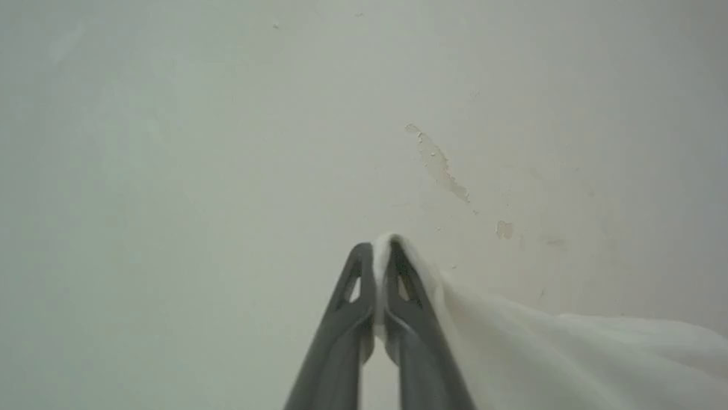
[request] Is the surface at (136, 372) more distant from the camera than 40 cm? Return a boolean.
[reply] False
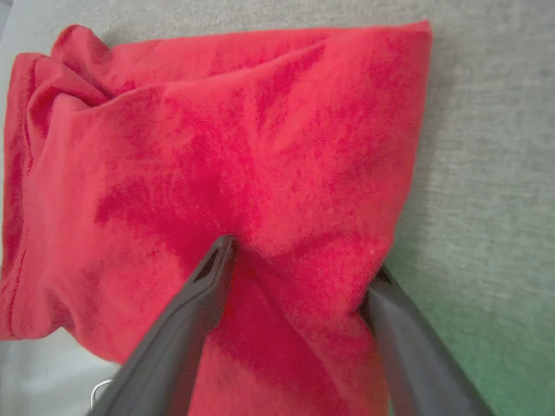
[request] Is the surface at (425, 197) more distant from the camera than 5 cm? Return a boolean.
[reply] True
